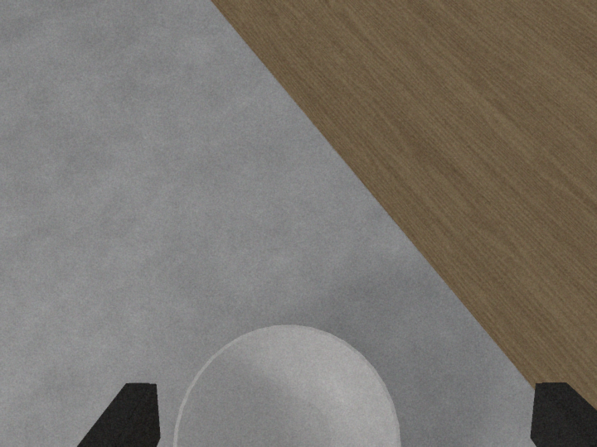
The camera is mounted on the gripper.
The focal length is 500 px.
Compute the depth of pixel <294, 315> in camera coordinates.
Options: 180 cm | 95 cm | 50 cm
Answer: 50 cm
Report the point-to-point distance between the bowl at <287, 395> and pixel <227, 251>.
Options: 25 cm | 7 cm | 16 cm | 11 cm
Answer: 16 cm
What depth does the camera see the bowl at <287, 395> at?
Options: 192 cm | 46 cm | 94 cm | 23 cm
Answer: 46 cm
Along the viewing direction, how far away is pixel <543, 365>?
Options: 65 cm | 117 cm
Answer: 117 cm
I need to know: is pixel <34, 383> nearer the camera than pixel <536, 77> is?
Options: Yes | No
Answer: Yes
